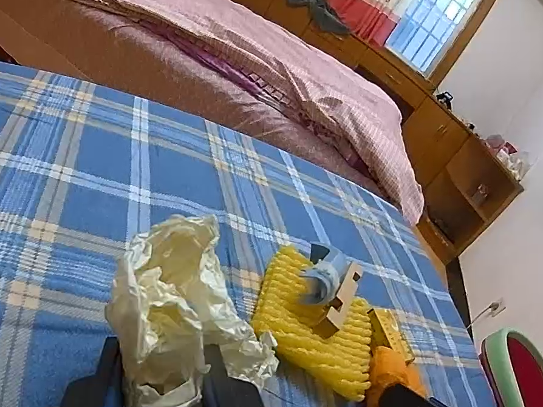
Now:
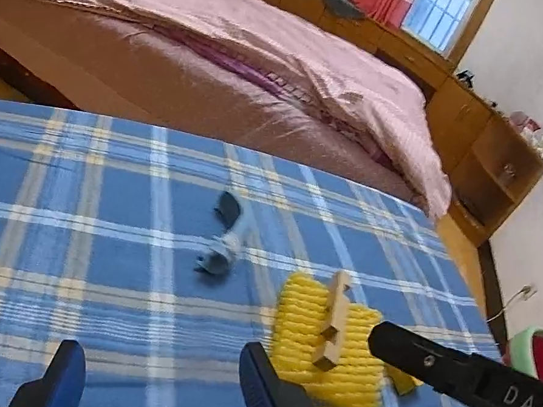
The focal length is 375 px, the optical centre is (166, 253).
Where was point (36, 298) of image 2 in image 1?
[5, 236]
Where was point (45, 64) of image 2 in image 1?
[28, 52]
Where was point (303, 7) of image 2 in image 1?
[289, 19]
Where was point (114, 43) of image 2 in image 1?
[99, 34]
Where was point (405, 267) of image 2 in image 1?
[382, 255]
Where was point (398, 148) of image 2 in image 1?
[374, 153]
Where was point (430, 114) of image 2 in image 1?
[407, 132]
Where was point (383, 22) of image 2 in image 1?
[367, 39]
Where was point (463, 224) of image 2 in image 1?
[433, 241]
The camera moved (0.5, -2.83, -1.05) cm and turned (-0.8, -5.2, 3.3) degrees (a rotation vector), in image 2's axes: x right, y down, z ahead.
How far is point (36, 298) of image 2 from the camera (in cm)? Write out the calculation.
In image 1: (5, 236)
Lens distortion: too large to triangulate
Depth by eye: about 17.6 cm
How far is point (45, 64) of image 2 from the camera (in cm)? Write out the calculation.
In image 1: (28, 52)
Lens distortion: too large to triangulate
Depth by eye: about 111.3 cm
